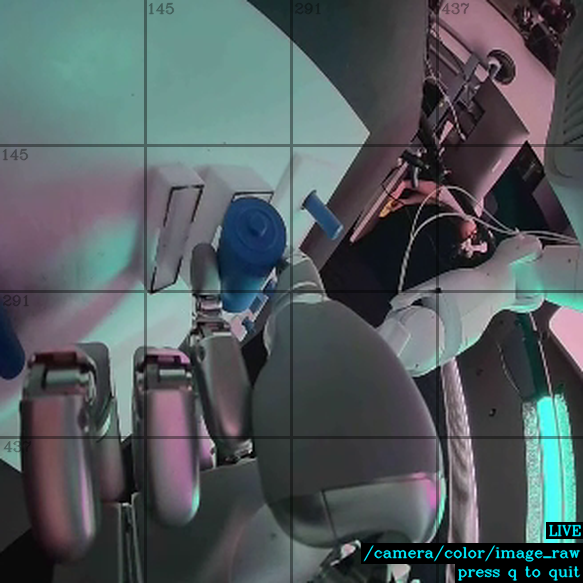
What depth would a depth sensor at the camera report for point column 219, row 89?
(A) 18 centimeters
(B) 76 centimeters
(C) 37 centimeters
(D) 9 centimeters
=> (D)
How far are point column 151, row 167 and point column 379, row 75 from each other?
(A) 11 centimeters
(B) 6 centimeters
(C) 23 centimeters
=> (C)
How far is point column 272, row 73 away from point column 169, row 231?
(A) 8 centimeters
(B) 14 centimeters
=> (A)
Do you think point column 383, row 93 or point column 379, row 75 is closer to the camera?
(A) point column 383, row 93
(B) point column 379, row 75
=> (B)
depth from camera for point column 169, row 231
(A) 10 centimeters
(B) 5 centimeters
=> (A)
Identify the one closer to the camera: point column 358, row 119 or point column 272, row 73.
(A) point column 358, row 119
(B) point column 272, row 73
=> (B)
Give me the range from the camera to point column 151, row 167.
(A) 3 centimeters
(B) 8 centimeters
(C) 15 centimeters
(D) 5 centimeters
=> (B)
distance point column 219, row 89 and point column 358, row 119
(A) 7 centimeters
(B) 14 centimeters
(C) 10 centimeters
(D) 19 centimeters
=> (D)
